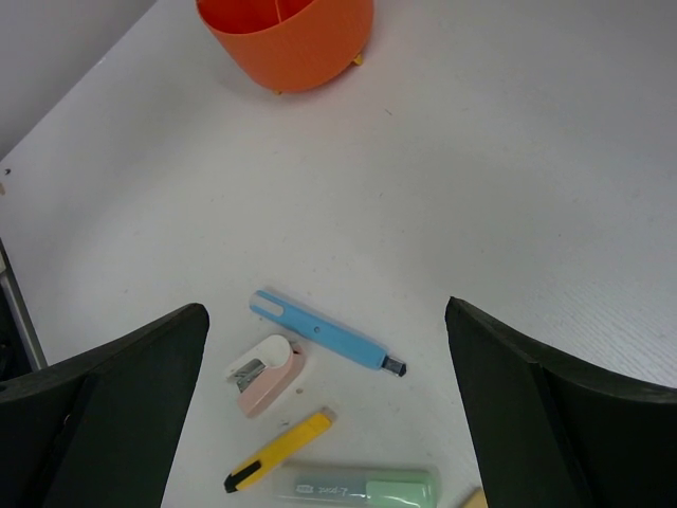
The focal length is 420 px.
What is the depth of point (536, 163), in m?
0.319
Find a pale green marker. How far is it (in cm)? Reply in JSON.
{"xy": [297, 482], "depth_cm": 31.0}
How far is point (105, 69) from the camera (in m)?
0.553
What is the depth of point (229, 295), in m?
0.379
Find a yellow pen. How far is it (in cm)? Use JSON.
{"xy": [255, 468], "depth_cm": 31.5}
